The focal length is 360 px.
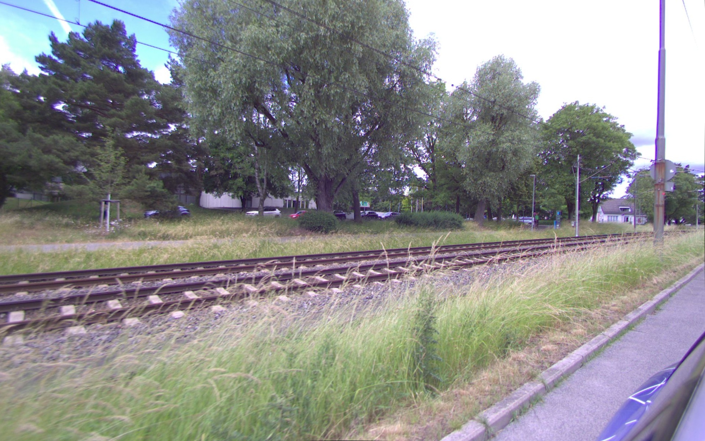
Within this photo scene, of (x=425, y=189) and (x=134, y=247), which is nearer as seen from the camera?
(x=134, y=247)

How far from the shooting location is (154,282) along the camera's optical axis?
25.6 ft

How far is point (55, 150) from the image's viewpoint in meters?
20.7

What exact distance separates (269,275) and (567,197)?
46060 mm

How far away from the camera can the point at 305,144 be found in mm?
25293

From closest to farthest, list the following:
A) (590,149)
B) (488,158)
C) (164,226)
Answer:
(164,226), (488,158), (590,149)

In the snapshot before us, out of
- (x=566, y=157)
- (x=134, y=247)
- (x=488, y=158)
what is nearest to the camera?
(x=134, y=247)

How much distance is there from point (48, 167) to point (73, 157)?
138 cm

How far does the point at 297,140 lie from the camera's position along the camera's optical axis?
24.4 meters

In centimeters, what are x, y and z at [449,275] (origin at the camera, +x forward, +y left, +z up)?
(991, -276, -154)

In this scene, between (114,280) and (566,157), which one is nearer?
(114,280)

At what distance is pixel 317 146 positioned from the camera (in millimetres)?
23337

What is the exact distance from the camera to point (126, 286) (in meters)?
7.44

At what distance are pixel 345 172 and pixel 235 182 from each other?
24598mm

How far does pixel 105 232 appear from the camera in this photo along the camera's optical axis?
18.0 meters

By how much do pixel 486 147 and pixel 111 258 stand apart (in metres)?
33.7

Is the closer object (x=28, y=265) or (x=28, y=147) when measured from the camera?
(x=28, y=265)

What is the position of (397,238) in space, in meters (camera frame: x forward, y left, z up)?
(22.59, -3.10, -1.32)

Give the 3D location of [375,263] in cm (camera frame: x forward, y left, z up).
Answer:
(1118, -86, -139)

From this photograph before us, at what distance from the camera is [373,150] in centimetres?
2555

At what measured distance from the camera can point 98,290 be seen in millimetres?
7099

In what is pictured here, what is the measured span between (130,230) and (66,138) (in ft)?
26.3

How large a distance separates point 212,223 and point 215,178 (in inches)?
1068
